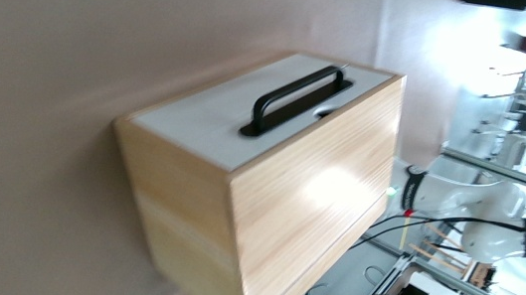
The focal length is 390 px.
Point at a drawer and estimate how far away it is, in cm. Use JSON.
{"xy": [249, 216], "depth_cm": 38.0}
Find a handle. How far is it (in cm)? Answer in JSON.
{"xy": [317, 96], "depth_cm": 49.2}
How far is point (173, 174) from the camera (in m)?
0.404
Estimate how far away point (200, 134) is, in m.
0.416
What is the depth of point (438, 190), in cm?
102.5
